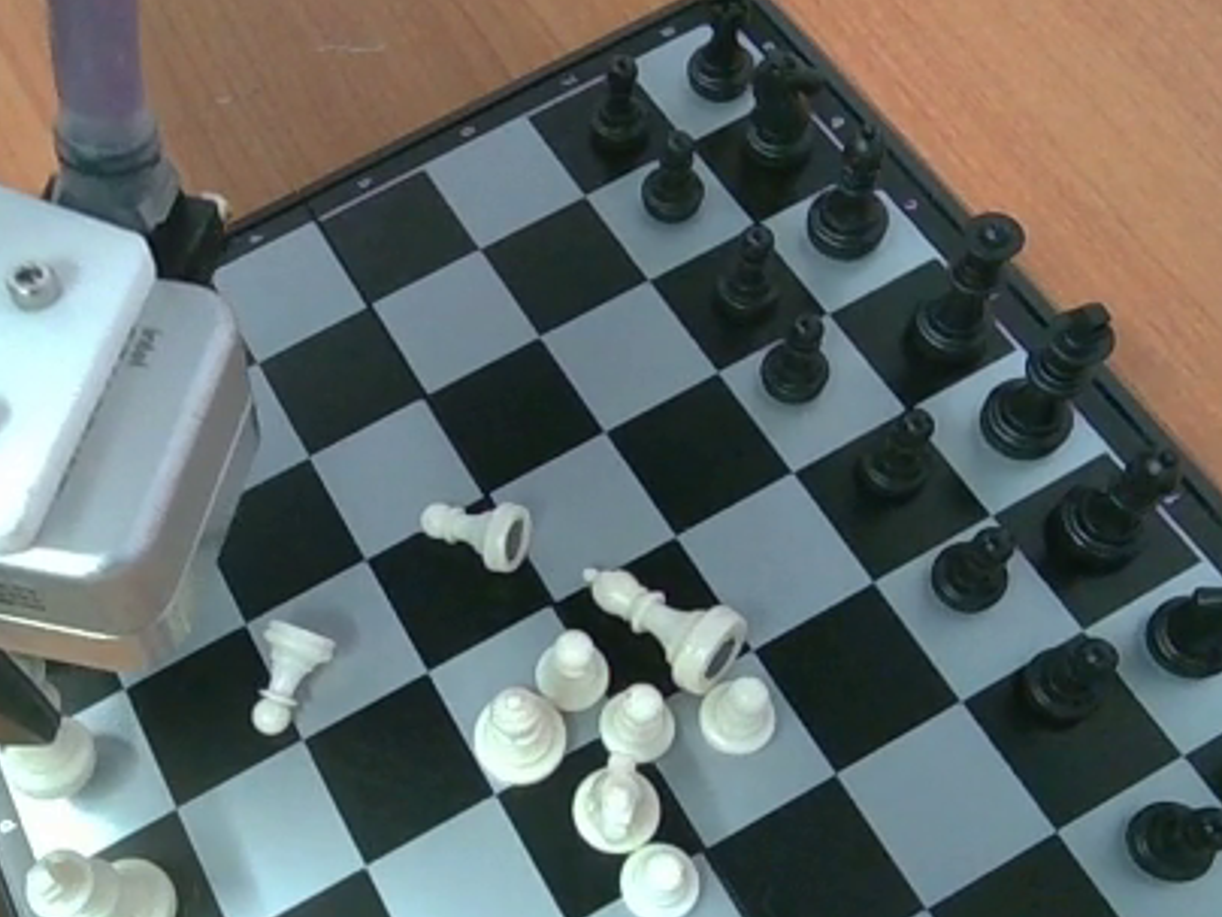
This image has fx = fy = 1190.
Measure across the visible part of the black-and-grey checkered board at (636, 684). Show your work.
Actual size ≈ 24.0 cm
Edges: (182, 915), (1137, 430)
Size in the image = √((1137 − 182)² + (915 − 430)²) = 1071 px
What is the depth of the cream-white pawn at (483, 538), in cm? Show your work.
Actual size ≈ 2.1 cm
Edges: (440, 538), (530, 538)
Size in the image = 530 − 440 = 90 px
Depth = focal length × actual size ÷ size in the image = 1190 × 2.1 ÷ 90 = 27.8 cm
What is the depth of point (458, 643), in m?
0.27
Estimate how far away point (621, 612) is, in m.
0.26
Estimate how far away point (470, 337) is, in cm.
29.7
